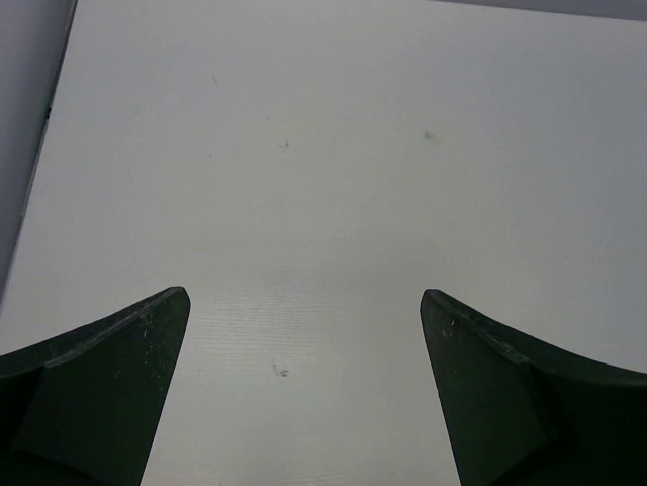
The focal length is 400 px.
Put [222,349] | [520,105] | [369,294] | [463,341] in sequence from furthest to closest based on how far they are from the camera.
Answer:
[520,105], [369,294], [222,349], [463,341]

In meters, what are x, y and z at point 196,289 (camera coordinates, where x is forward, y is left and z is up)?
(0.424, 0.132, -0.043)

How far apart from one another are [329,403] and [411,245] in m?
0.20

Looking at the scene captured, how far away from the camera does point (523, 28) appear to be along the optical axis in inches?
24.15

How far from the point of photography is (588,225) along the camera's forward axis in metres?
0.51

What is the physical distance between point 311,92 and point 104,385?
49.8 cm

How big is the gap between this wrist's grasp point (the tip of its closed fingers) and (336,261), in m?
0.30

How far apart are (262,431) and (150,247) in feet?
0.75

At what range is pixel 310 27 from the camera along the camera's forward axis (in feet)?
1.86

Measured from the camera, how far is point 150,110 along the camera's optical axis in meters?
0.49

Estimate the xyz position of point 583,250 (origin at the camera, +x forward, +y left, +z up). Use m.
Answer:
(0.491, -0.332, -0.002)

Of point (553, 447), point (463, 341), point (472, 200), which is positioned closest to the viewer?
point (553, 447)

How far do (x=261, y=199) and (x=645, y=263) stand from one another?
48.8cm

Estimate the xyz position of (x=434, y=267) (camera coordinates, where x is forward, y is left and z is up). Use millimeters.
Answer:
(461, -134, -22)

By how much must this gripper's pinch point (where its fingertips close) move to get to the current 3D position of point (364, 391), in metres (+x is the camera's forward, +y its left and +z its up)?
(0.258, -0.052, -0.130)

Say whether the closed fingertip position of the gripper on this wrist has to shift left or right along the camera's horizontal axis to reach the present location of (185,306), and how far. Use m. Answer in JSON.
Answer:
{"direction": "left", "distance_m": 0.045}

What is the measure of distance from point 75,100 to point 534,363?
22.53 inches

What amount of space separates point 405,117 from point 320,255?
0.755ft

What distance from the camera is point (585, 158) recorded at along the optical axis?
540mm

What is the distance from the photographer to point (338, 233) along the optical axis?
46.3cm

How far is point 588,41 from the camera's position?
619mm

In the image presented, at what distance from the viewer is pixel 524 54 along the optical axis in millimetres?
595

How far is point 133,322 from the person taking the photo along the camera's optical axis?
10.7cm

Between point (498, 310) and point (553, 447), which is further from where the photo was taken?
point (498, 310)

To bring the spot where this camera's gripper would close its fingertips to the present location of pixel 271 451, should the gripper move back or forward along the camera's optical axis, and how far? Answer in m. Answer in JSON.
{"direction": "forward", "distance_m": 0.230}
